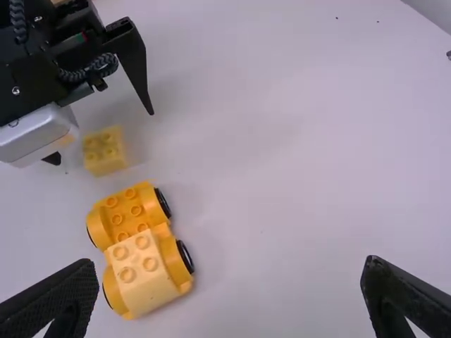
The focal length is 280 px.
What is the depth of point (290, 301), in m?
0.203
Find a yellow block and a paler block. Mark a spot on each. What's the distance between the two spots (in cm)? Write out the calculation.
Yellow block: pixel (106, 151), depth: about 24.5 cm
Paler block: pixel (141, 270), depth: about 17.8 cm
Gap in the image plane: about 9.8 cm
Depth gap = 24.5 - 17.8 = 6.7 cm
Total distance = sqrt(gap in the image plane^2 + depth gap^2) = sqrt(9.8^2 + 6.7^2) = 11.9 cm
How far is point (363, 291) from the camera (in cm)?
9.3
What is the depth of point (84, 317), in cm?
8.7
